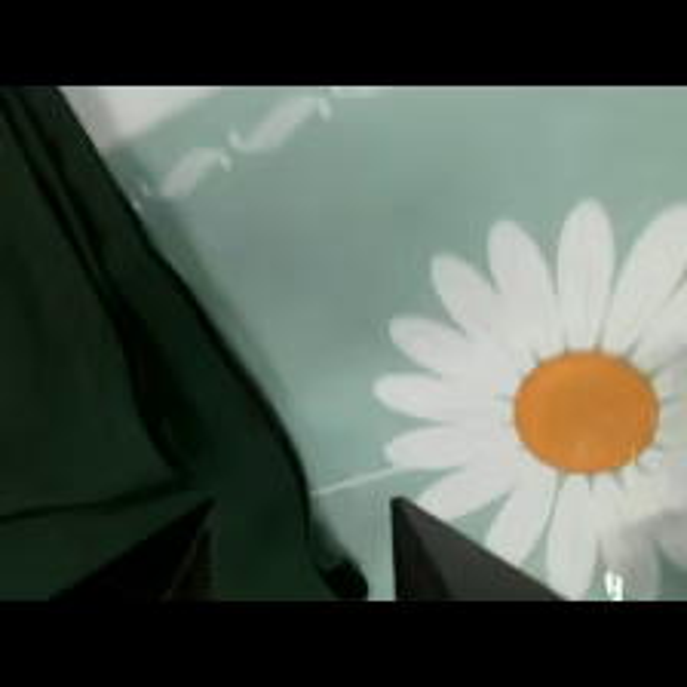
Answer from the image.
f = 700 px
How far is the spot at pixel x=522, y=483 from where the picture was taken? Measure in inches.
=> ~8.9 in.
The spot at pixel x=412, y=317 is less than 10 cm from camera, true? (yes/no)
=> No.
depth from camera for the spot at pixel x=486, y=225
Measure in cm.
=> ~21.0 cm.
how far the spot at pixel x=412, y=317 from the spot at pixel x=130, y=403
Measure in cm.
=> ~11.1 cm.
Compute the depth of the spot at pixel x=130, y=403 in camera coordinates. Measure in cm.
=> ~26.5 cm.
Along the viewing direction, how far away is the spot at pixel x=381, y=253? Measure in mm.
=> ~222 mm.
